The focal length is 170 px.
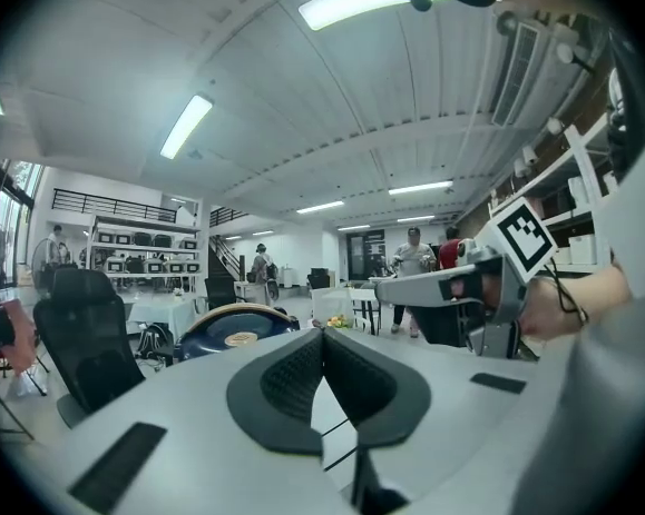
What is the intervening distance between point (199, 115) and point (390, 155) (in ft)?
8.571

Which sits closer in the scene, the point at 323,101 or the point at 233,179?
the point at 323,101

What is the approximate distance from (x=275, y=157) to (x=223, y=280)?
2218 millimetres

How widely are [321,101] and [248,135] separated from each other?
105.2 centimetres

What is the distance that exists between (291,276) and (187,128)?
15.905 feet

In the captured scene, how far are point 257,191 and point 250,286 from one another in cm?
216.6

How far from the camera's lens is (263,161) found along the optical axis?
2465 mm

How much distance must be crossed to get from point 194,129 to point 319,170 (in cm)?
207.1

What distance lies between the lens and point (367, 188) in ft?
11.883

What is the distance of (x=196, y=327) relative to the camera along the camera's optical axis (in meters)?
0.271

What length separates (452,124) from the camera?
4.540 ft

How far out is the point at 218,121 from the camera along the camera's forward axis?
146.0cm

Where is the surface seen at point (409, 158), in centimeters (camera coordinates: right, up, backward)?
(147.6, 166.7, -238.6)

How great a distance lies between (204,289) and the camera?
301.4 cm

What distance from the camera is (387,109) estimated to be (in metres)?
1.452

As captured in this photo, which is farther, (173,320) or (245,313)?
(173,320)

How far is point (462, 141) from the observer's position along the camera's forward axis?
174.3 cm

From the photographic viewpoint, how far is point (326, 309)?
1.807 meters

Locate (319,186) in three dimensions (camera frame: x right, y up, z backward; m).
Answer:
(-0.074, 1.558, -3.475)

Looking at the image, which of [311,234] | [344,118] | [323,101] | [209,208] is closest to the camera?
[323,101]

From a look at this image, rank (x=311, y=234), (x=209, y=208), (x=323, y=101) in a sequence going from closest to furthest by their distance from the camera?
1. (x=323, y=101)
2. (x=209, y=208)
3. (x=311, y=234)

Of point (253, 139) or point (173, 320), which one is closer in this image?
point (173, 320)

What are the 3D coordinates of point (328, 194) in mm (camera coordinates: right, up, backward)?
(136, 1547, -3912)
